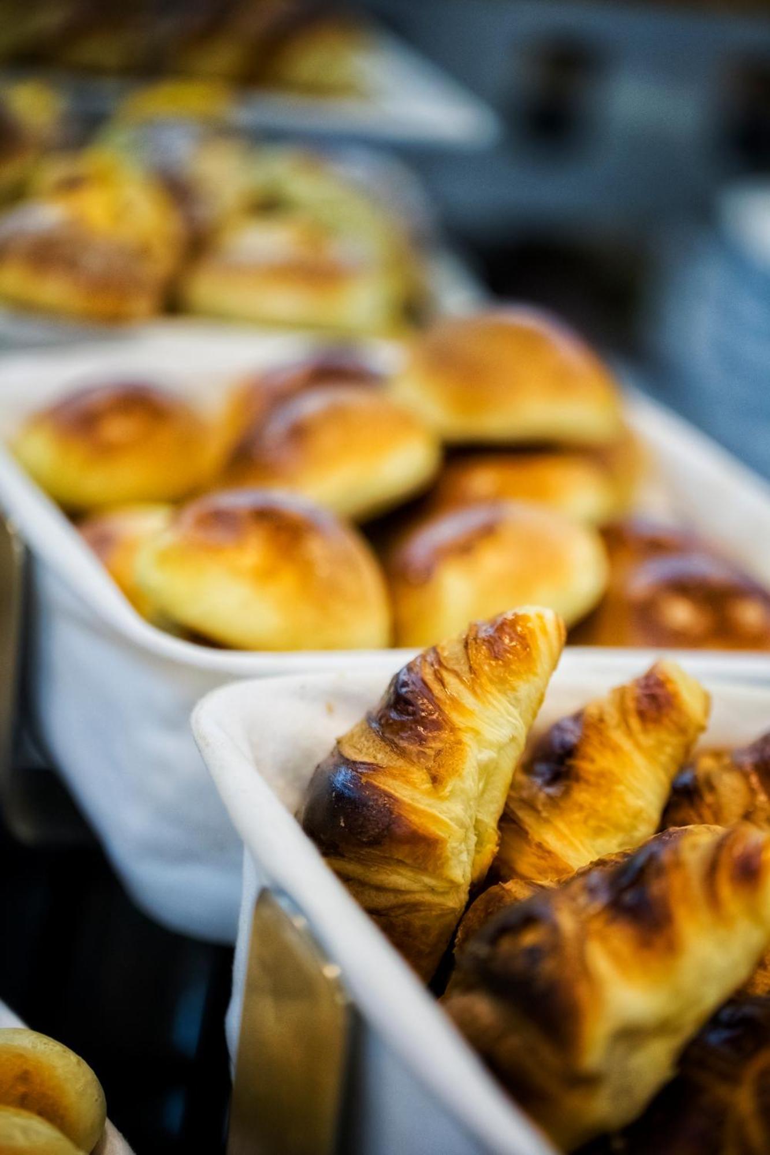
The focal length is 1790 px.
Question: Distance of the blurred pastry in background at pixel (x=266, y=575) from the lens?
A) 25.3 centimeters B) 39.7 centimeters C) 62.1 centimeters D) 16.2 centimeters
Answer: C

Question: Distance of the spot at pixel (x=445, y=496) from the lens?
A) 133.2 centimeters B) 235.7 centimeters C) 75.3 centimeters
Answer: C

Question: Distance of the croissant at pixel (x=432, y=777) from the lens?
A) 35.3 centimeters B) 49.6 centimeters
Answer: B

Question: Distance of the spot at pixel (x=445, y=691) from the lens?
A) 32.2 centimeters B) 79.6 centimeters C) 50.6 centimeters
Answer: C

Question: Distance of the spot at pixel (x=547, y=399) from the lens?
A) 77.3 centimeters B) 165.4 centimeters
Answer: A

